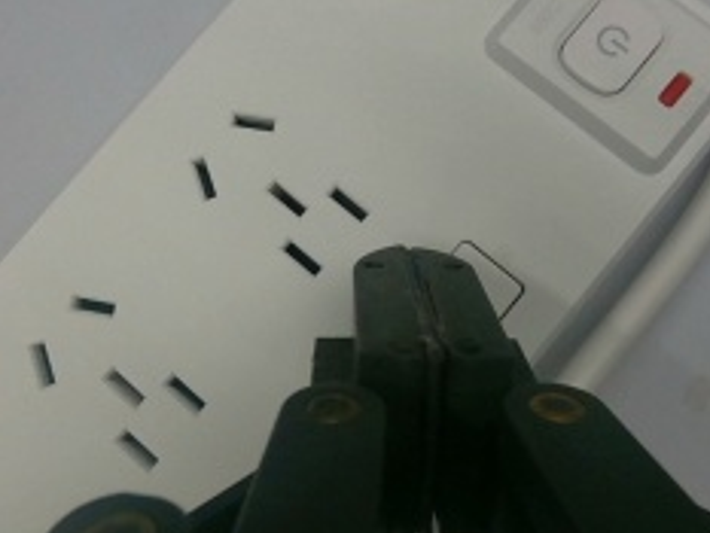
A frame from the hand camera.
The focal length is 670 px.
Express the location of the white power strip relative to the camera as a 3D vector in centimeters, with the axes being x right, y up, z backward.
(2.0, 3.3, -12.0)
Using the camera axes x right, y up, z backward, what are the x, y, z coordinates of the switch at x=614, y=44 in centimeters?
(4.7, 3.9, -11.7)
